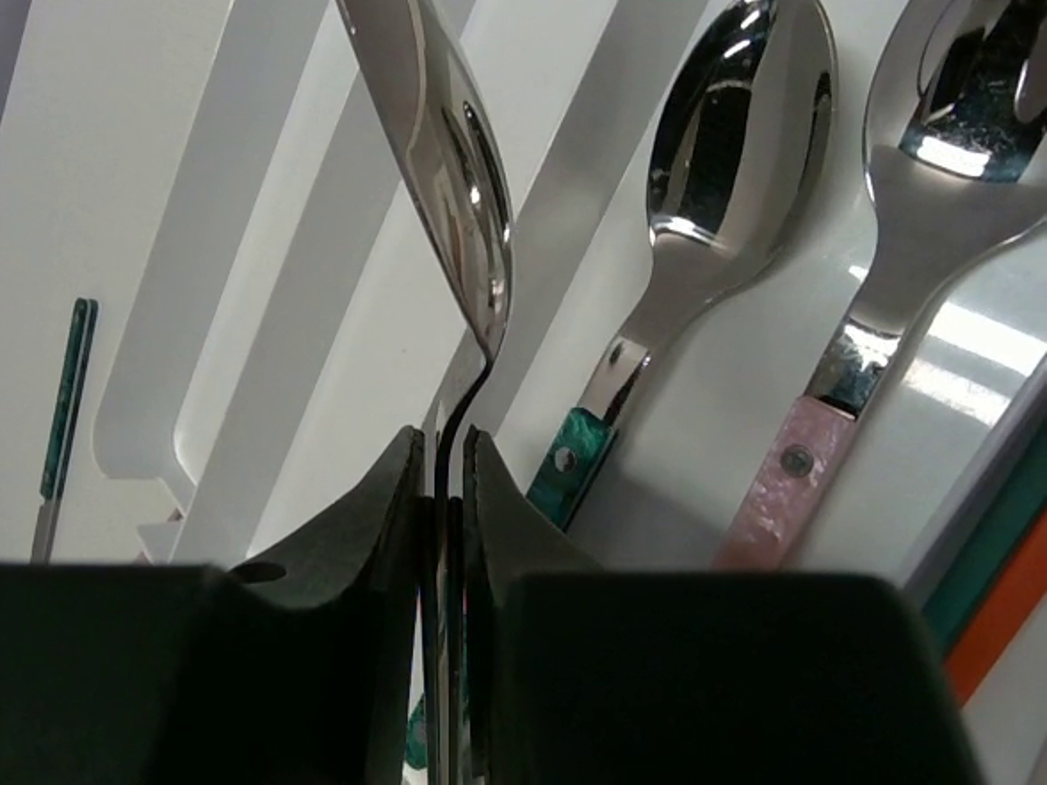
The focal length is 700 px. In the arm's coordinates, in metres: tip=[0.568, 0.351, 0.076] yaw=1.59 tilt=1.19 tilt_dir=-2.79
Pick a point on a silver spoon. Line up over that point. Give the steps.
Silver spoon: pixel (419, 82)
Where the gripper would land: (556, 456)
Offset right in the picture: about 0.036 m (measured parallel to the ground, though from here the point appears left of the landing spot)
Offset up in the picture: about 0.047 m
Picture right, in the arm's axes = (cos(yaw), sin(yaw)) = (cos(1.59), sin(1.59)) = (-0.019, 1.000)
Picture up, in the arm's axes = (-sin(yaw), cos(yaw)) = (-1.000, -0.019)
Move = offset right * picture right + offset up * picture up = 0.036 * (-0.019, 1.000) + 0.047 * (-1.000, -0.019) = (-0.048, 0.035) m
New position = tip + move = (0.568, 0.351) + (-0.048, 0.035) = (0.520, 0.386) m
Length of the move = sqrt((-0.048)^2 + 0.035^2) = 0.059 m
Lined up already (within 0.02 m)? 0.059 >= 0.02, so no
